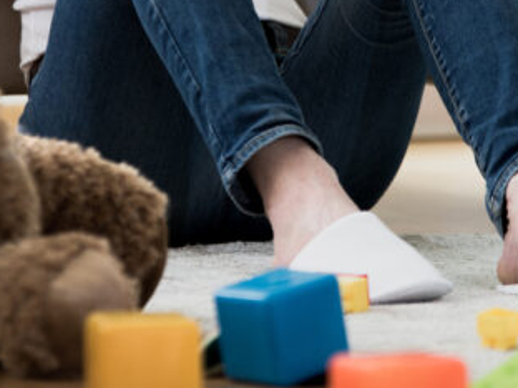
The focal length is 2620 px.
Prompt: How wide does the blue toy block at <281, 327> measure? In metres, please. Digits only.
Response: 0.10

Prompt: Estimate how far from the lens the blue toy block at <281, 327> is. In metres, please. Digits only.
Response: 2.39

